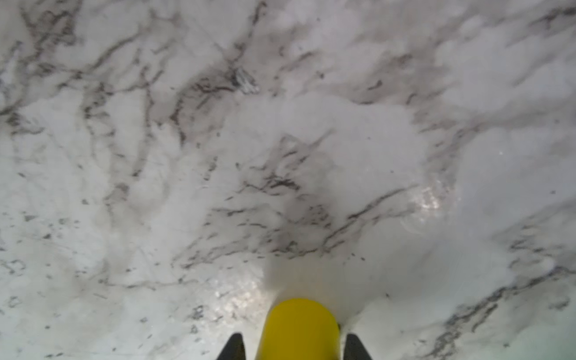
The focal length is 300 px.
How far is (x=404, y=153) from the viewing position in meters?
0.10

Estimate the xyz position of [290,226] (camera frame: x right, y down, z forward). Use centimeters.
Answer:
(0.1, 1.6, 10.8)

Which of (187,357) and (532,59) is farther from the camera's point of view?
(187,357)

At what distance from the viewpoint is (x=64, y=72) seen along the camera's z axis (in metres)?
0.11

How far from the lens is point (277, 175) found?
10.5 cm

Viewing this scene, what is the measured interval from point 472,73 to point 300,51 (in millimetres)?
54

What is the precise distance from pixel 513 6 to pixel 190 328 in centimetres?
15.3

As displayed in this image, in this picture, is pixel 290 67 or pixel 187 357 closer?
pixel 290 67

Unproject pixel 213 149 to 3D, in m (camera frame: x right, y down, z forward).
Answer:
(-0.026, -0.010, 0.106)

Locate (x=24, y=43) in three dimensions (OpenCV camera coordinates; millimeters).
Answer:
(-92, -44, 106)

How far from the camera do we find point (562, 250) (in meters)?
0.10

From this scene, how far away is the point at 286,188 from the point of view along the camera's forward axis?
10.5 cm

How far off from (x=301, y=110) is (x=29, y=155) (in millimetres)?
104

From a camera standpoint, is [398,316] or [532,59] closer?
[532,59]

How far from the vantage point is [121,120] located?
108 millimetres

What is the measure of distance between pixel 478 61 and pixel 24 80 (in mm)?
154

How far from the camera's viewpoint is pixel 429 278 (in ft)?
0.35

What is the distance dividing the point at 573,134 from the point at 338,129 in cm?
7.3

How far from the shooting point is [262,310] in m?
0.12

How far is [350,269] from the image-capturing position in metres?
0.11

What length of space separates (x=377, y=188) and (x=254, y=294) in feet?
0.20
